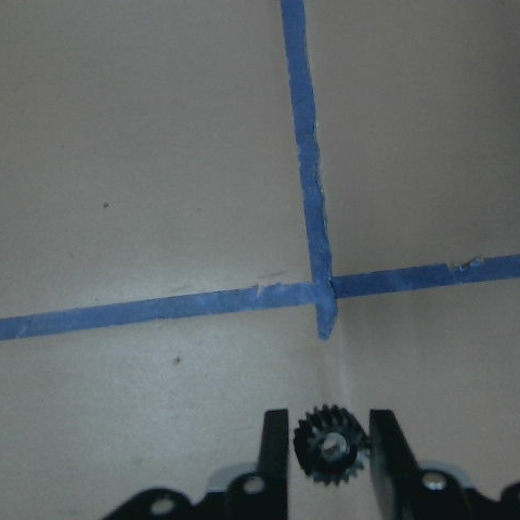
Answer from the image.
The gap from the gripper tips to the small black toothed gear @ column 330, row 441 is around 0.3 in.
